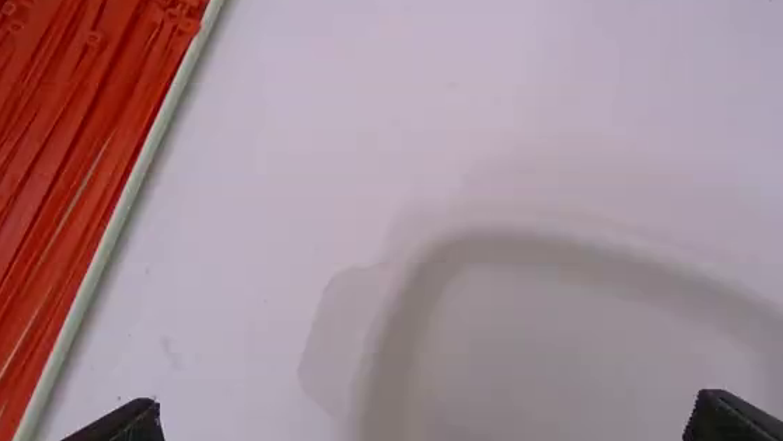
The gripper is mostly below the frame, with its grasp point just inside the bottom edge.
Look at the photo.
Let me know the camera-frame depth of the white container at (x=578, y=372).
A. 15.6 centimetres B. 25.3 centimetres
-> B
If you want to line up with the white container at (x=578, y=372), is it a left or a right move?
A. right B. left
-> A
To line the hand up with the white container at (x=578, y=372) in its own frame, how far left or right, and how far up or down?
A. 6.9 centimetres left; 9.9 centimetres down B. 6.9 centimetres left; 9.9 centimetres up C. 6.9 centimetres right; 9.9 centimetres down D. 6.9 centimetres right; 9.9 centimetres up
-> C
